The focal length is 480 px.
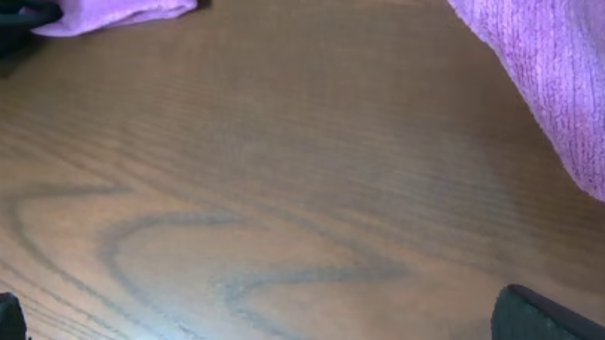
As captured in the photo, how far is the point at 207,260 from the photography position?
314 millimetres

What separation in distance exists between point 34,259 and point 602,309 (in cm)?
35.7

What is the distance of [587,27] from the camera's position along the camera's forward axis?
0.26 meters

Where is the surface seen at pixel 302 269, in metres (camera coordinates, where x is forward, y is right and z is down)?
(0.303, -0.001, 0.061)

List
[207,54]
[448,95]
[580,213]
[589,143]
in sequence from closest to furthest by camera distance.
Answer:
[589,143], [580,213], [448,95], [207,54]

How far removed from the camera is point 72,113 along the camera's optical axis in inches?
14.30

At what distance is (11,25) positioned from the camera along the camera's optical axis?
333mm

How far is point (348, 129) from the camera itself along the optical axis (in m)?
0.32

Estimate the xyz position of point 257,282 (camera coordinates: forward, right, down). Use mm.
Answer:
(305, -29, 71)

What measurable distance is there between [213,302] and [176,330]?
0.099 ft

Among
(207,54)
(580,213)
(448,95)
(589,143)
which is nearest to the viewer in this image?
(589,143)

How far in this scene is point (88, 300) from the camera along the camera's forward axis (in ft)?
1.05

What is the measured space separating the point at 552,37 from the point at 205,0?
0.798 ft

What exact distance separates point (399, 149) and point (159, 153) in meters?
0.17

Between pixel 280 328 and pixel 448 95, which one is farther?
pixel 448 95

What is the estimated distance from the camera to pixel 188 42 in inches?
14.31

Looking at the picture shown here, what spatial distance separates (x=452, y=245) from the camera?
11.58 inches

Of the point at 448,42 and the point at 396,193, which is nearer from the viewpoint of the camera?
the point at 396,193

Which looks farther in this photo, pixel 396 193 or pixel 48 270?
pixel 48 270

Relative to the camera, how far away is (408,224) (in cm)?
30.1

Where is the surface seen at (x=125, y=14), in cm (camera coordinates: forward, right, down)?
(36.0, -13.8, -12.2)

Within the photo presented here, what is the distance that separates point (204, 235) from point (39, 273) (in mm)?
128

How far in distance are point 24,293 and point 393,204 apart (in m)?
0.26
